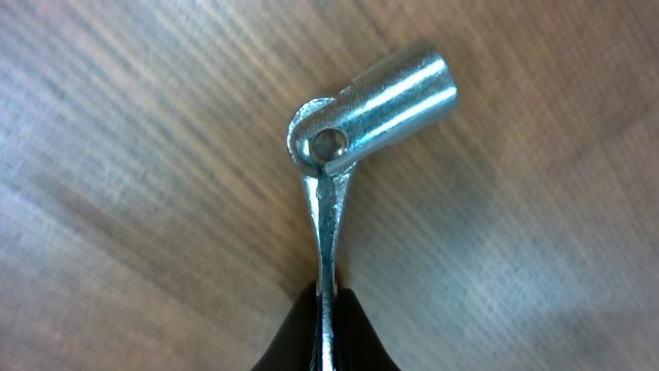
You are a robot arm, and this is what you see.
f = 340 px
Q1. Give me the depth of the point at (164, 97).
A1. 7.6 cm

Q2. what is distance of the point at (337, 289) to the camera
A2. 9.7 cm

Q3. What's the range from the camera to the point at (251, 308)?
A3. 9.7 cm

